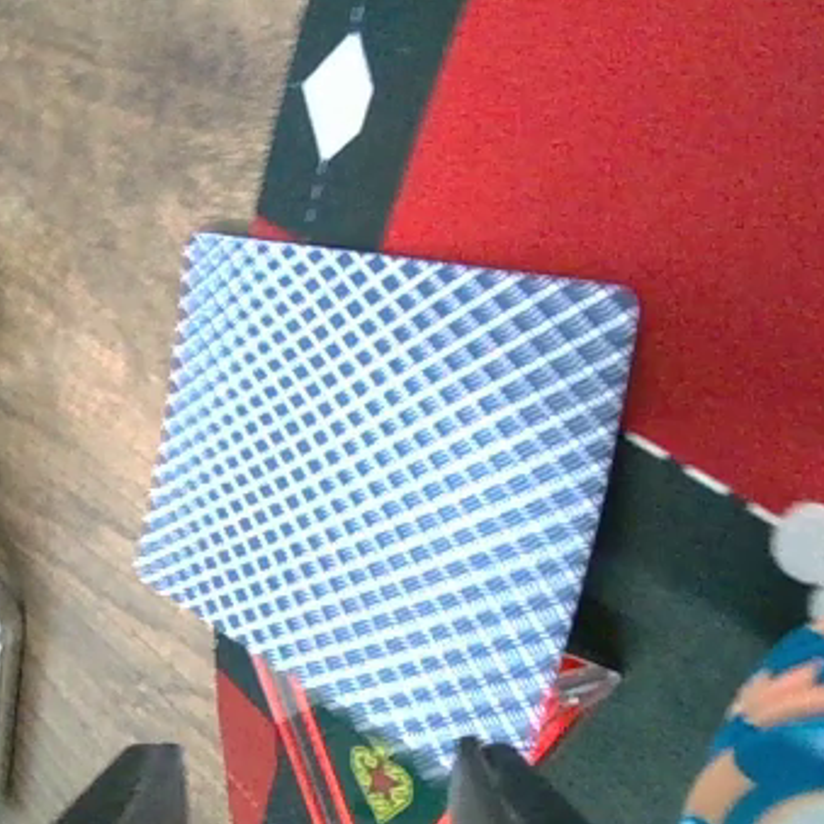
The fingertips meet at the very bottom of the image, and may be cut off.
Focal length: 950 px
> How far should the hand move laterally to line up with the single card at (x=390, y=504), in cm? A rough figure will do. Use signs: + is right.
1
> how much further forward from the jaw tips to the single card at (x=390, y=504)
Give it in cm. A rough figure will do.
4
